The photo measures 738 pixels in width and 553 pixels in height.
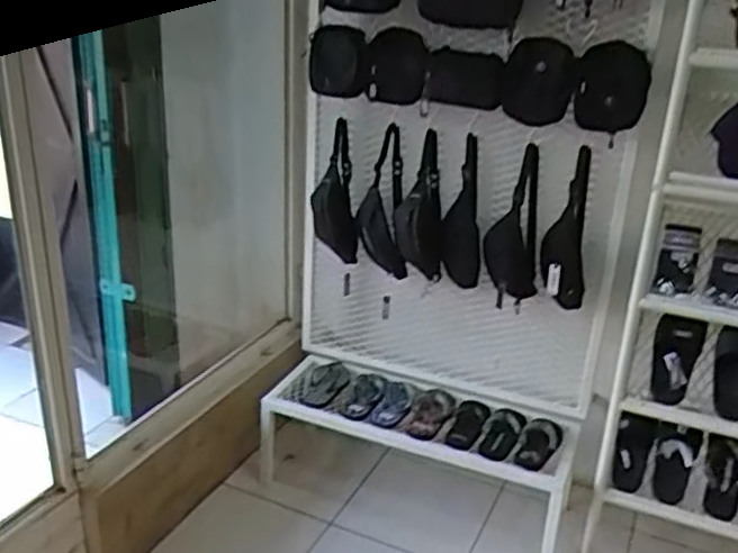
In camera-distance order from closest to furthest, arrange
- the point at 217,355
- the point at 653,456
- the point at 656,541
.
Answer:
the point at 653,456, the point at 656,541, the point at 217,355

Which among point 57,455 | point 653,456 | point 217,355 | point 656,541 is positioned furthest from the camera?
point 217,355

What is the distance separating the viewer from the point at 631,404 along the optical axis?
6.314ft

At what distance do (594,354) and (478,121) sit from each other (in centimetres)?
73.8

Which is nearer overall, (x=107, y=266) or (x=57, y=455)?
(x=57, y=455)

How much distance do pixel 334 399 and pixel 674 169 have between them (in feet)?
3.887

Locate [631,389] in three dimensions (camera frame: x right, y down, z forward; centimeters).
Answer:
(67.6, 29.1, 191.6)

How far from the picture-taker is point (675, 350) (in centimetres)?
187.0

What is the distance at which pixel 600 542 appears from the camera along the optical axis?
83.15 inches

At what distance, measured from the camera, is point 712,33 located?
1.600 metres

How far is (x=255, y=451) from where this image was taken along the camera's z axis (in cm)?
232.1

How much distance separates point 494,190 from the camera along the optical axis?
207.2 centimetres

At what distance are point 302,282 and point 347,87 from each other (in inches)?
27.63

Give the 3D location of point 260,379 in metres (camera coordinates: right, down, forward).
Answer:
(-0.336, 0.318, 2.302)

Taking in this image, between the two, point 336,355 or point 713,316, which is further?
point 336,355

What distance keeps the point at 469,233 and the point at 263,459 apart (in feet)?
3.119

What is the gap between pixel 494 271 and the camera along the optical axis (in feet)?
7.059

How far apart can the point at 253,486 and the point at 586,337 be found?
3.552 ft

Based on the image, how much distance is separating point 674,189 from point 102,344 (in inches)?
72.24

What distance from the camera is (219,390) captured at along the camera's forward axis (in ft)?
7.290

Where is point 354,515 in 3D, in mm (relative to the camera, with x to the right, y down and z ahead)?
(-42, 714, 2222)

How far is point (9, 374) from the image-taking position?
258.7 centimetres

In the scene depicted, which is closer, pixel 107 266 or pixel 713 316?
pixel 713 316
